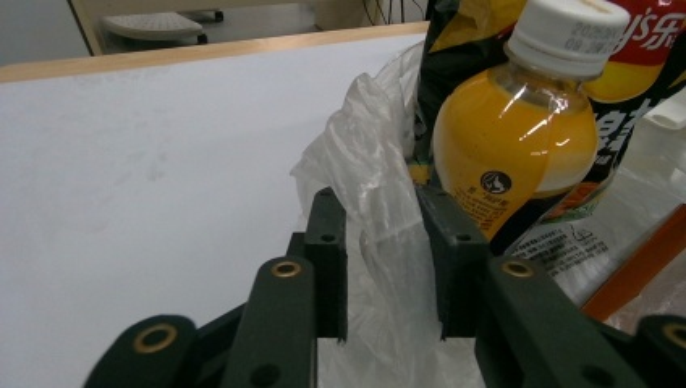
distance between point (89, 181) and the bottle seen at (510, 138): 278 millimeters
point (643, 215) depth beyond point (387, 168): 147 millimeters
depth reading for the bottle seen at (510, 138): 119 millimeters
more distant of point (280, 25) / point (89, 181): point (280, 25)
